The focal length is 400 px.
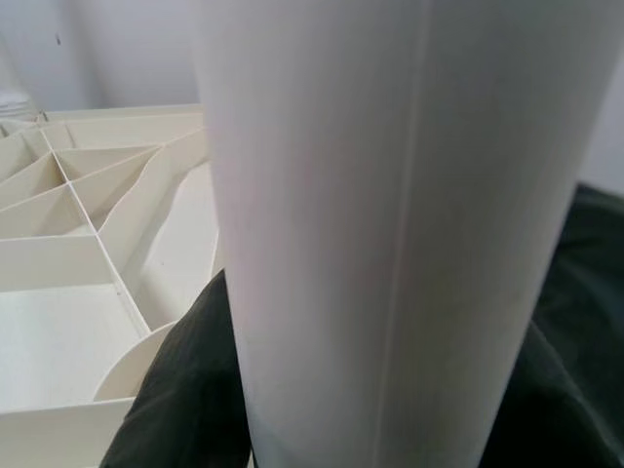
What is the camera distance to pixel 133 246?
25.4cm

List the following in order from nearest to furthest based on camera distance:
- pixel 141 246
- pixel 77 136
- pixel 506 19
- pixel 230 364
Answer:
1. pixel 506 19
2. pixel 230 364
3. pixel 141 246
4. pixel 77 136

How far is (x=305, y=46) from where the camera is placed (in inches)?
1.57

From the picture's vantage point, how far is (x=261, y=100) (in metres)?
0.045

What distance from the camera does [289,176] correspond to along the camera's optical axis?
47 millimetres

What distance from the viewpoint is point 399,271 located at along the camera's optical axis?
0.161 feet

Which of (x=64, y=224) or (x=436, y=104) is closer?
(x=436, y=104)

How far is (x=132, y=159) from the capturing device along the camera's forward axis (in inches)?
13.11

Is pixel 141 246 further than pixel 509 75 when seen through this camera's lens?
Yes

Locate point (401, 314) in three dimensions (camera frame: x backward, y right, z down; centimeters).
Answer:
(-5.2, 1.2, 1.1)

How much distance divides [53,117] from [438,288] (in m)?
0.566

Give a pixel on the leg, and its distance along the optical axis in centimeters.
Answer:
(409, 235), 4.7 centimeters

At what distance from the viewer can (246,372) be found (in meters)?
0.060

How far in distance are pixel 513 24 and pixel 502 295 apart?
33 millimetres

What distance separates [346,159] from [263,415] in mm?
41

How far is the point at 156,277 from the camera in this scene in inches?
8.87

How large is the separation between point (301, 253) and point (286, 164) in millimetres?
12

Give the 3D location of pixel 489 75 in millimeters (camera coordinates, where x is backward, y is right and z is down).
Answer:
(-39, 18, -15)
